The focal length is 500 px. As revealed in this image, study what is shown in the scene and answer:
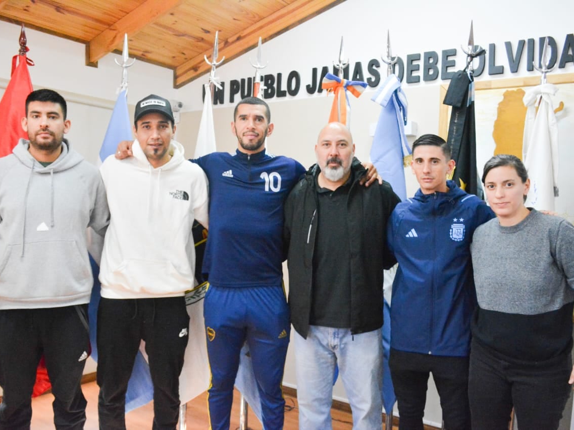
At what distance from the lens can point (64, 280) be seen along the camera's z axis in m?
2.16

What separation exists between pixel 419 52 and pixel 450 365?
95.6 inches

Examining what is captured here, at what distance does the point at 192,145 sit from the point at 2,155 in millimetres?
2132

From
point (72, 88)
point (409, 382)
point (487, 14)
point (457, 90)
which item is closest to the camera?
point (409, 382)

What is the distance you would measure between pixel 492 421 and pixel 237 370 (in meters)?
1.16

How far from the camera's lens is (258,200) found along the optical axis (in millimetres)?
2376

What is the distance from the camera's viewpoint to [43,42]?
3.80 m

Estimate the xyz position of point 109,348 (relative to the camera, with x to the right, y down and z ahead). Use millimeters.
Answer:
(-812, 611, 2263)

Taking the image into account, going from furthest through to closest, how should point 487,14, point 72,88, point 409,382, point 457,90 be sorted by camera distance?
point 72,88
point 487,14
point 457,90
point 409,382

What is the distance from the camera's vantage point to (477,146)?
331 cm

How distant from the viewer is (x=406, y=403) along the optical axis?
6.90 feet

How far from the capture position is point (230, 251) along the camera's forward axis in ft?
7.64

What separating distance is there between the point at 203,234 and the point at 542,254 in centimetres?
172

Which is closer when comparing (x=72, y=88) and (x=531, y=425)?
(x=531, y=425)

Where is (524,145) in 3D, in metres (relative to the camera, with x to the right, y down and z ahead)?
(1.29, -0.38, 2.71)

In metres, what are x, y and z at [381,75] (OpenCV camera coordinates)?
(0.72, -1.06, 3.79)

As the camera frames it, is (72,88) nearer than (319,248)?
No

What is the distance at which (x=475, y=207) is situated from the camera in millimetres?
2084

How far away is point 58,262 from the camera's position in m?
2.16

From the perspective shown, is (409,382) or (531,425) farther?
(409,382)

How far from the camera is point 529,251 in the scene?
1.80 metres

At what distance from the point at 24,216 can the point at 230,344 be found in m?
1.08

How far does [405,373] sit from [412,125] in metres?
1.91
